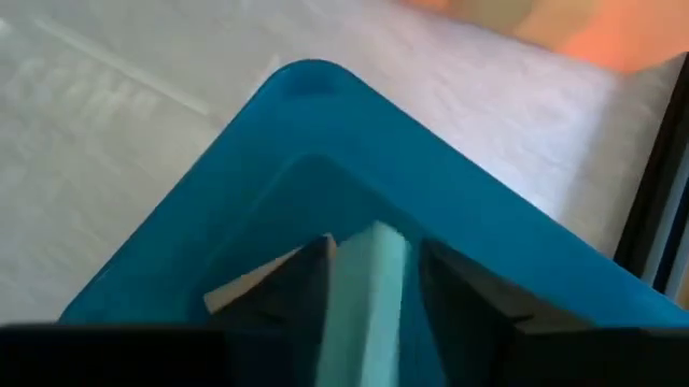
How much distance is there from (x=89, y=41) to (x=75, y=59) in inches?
0.49

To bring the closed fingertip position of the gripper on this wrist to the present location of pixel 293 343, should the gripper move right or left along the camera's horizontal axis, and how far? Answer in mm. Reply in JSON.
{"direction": "left", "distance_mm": 19}

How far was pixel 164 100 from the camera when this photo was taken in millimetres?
185

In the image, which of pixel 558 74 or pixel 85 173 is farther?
pixel 558 74

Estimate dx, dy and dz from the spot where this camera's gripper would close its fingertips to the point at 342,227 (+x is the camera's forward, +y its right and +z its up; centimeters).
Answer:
(6.8, -1.1, 0.0)

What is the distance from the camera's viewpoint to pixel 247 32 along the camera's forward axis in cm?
19.8

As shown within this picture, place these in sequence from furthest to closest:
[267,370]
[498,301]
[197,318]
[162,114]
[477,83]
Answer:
1. [477,83]
2. [162,114]
3. [197,318]
4. [498,301]
5. [267,370]

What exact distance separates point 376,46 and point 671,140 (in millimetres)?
179

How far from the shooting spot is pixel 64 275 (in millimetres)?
164

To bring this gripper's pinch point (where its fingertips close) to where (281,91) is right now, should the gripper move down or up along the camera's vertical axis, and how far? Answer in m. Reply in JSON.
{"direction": "up", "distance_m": 0.054}

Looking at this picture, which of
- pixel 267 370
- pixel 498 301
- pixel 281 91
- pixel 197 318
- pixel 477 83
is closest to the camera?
pixel 267 370

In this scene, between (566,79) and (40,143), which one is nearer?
(40,143)

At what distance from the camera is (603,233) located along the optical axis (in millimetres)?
192

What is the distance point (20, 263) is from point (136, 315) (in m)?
0.074

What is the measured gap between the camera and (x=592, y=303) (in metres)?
0.166

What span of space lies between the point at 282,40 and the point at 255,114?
0.097m

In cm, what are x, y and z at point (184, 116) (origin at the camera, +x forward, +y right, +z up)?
(18.5, -8.4, 4.0)

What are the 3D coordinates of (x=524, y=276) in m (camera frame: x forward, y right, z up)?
(0.176, 0.092, -0.043)

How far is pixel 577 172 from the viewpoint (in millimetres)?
198

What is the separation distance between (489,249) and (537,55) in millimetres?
125

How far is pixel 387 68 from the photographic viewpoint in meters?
0.201

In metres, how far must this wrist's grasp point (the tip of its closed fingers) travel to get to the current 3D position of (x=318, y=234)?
0.070

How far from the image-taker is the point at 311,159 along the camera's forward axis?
0.179 m

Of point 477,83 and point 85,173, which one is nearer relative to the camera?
point 85,173

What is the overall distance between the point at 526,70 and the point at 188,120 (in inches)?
7.75

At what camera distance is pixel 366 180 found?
0.181 meters

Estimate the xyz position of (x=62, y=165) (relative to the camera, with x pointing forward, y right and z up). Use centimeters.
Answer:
(17.4, -14.1, 1.3)
